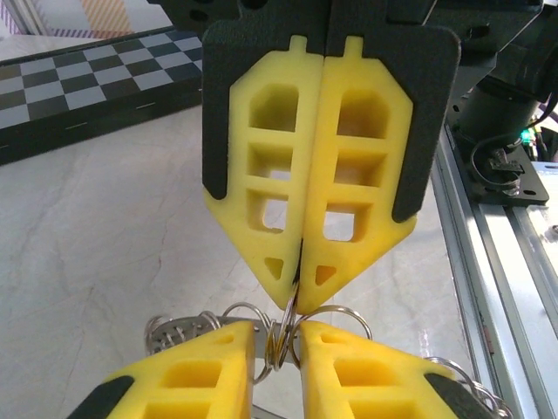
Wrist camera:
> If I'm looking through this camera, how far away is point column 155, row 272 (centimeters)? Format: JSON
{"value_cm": 27.5}
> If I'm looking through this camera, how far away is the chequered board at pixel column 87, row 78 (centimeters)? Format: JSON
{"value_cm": 42.0}
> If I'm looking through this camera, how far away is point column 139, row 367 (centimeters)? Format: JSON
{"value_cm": 6.8}
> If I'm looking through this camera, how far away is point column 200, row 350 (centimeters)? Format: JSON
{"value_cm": 7.4}
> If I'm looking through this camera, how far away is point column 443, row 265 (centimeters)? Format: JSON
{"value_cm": 27.4}
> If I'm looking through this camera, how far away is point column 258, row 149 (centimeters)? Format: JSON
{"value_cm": 7.9}
